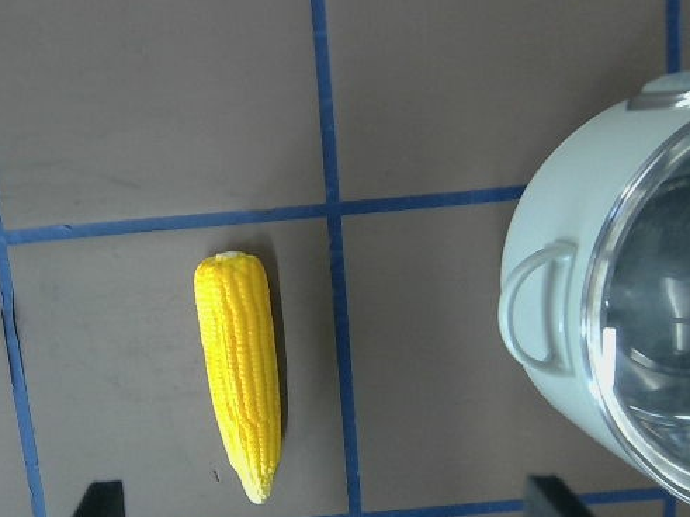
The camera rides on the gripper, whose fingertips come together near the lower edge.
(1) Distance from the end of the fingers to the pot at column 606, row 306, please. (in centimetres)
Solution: 23.9
